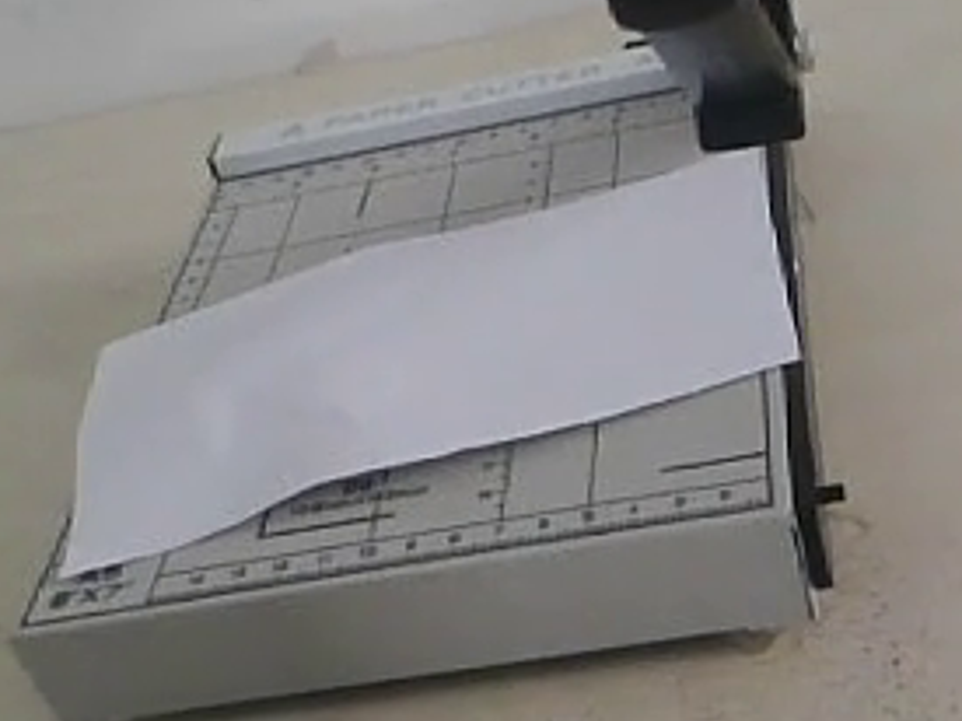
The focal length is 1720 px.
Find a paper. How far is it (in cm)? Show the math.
Position in the image: (610, 302)
Endpoints: (77, 456), (774, 247)
Span in the image = √((774 − 77)² + (456 − 247)²) = 728 px
True span ≈ 18.3 cm
Distance = focal length × true span / span in the image = 1720 × 18.3 / 728 = 43.2 cm
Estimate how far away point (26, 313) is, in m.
0.594
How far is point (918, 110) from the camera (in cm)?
55.5
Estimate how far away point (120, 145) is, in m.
0.693
